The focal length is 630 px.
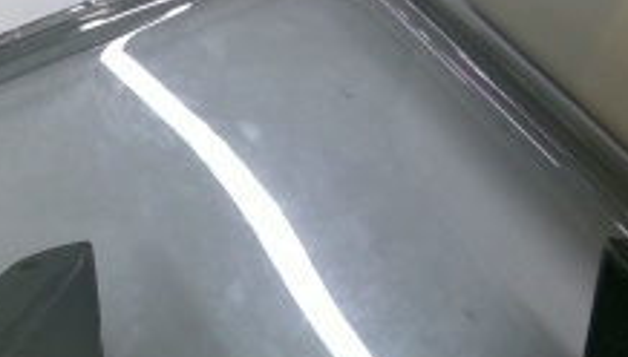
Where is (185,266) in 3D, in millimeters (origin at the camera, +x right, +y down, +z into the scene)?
(-23, 16, 112)

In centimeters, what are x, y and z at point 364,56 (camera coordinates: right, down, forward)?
(1.1, -2.7, 14.3)

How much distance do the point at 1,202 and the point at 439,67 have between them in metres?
0.095

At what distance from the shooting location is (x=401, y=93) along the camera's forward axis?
0.137 meters

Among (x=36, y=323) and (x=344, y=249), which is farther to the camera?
(x=344, y=249)

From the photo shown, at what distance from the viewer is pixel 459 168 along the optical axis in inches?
5.01

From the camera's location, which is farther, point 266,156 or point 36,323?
point 266,156

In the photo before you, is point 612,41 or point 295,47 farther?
point 295,47

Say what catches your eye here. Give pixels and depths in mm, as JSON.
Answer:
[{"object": "shiny metal tray", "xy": [254, 125], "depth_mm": 131}]

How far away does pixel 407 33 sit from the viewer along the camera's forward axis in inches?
5.79

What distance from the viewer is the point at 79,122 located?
0.423ft

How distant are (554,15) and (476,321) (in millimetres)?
65

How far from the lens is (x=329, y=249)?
0.379ft

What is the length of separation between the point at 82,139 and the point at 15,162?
1.4cm

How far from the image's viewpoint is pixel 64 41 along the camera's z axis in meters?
0.140

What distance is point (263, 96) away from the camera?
0.135m

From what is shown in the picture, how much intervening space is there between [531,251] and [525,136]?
0.027 m

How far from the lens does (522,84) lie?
138 mm
